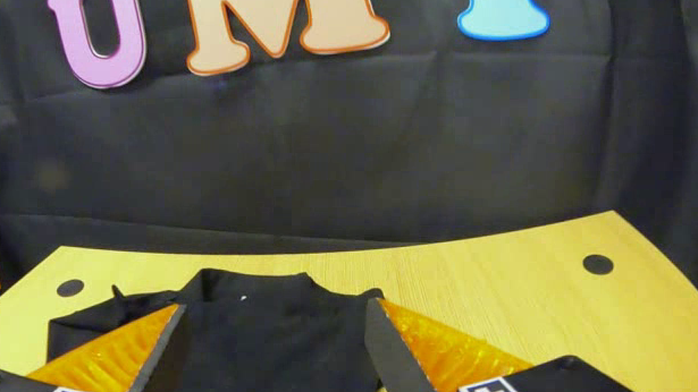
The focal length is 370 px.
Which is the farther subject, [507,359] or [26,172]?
[26,172]

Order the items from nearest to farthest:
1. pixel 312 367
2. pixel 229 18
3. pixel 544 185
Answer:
pixel 312 367 < pixel 229 18 < pixel 544 185

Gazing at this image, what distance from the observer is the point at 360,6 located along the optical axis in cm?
54.6

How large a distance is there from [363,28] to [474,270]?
1.506ft

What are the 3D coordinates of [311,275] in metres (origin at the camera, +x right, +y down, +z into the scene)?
(-0.051, 0.133, 0.540)

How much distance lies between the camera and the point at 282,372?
1.149 ft

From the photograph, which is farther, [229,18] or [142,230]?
[142,230]

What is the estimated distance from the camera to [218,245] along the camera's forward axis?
2.481ft

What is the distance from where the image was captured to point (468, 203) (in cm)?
66.0

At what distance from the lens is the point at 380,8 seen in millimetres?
547

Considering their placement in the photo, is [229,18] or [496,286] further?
[229,18]

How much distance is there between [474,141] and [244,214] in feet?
1.516

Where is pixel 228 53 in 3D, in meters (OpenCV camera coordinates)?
(-0.199, -0.283, 0.582)

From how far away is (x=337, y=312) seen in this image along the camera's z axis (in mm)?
441

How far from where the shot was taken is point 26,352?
0.302 meters

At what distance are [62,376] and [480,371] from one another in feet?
0.418

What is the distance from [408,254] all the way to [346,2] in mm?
468

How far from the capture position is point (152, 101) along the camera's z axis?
2.086 ft

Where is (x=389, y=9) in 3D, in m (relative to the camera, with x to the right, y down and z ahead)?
(0.083, -0.343, 0.547)

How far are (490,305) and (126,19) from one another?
0.826 meters

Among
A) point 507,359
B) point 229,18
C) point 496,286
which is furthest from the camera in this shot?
point 229,18

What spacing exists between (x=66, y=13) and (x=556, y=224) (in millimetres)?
1109

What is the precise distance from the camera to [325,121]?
63.4cm
